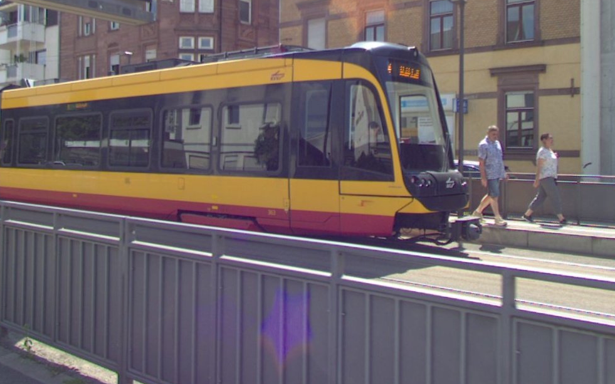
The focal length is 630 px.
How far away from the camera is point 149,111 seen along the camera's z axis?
1272 centimetres

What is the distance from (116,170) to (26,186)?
12.8 ft

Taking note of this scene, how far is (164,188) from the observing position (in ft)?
40.6

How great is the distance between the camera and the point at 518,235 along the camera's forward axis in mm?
11201

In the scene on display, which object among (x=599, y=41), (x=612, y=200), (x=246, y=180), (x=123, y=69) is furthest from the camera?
(x=599, y=41)

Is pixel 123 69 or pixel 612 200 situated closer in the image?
pixel 612 200

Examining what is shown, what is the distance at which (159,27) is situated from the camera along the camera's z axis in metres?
34.6

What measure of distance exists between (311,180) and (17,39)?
38291 mm

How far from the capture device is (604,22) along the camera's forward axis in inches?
842

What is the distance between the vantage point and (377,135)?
38.9 feet

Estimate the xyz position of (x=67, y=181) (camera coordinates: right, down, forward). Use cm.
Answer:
(-574, -21, 1452)

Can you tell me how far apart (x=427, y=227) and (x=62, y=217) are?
961 cm

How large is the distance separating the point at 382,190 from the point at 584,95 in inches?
585

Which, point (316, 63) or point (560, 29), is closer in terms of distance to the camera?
point (316, 63)

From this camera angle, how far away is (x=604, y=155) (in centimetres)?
2163

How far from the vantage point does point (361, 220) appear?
9.89 metres

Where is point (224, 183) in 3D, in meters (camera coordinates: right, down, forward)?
(-1.52, -0.16, 11.34)

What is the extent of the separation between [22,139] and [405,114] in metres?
10.2

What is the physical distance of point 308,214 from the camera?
1031cm

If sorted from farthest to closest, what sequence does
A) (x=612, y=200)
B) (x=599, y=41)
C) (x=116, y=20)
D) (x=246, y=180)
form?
(x=599, y=41), (x=612, y=200), (x=246, y=180), (x=116, y=20)

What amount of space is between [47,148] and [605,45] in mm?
18029

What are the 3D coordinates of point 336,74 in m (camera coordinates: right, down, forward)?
(0.46, -1.83, 9.97)
